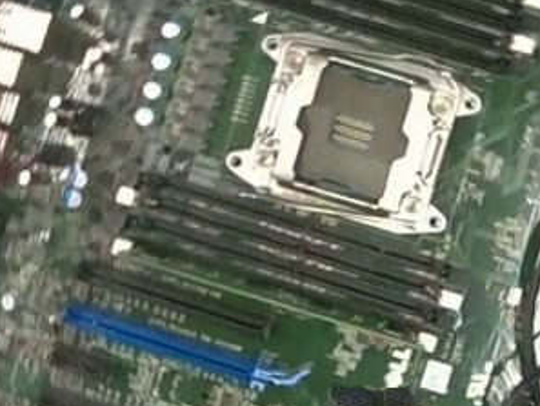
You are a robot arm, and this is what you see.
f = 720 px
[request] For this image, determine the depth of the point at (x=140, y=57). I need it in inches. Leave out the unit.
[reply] 13.1
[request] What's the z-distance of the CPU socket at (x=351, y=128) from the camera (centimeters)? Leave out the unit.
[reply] 32.1
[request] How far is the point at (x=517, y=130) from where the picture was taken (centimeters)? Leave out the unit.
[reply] 31.3
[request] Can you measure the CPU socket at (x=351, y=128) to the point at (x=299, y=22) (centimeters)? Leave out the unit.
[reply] 5.4
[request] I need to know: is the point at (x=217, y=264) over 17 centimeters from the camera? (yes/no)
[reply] yes
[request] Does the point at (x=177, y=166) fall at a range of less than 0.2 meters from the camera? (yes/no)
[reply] no
